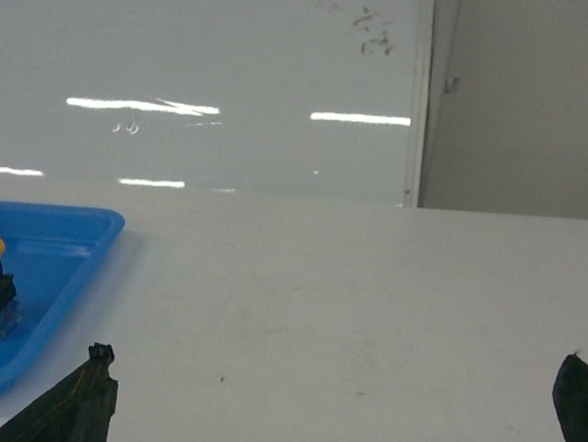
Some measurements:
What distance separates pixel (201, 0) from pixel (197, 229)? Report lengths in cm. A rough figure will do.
30 cm

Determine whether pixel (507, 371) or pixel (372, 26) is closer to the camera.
pixel (507, 371)

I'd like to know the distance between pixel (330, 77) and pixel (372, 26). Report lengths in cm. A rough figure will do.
8 cm

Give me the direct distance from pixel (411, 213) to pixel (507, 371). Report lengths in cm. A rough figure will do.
28 cm

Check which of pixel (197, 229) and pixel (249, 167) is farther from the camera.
pixel (249, 167)

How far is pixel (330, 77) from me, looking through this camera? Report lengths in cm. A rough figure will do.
69 cm

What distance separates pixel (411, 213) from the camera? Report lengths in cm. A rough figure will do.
66 cm

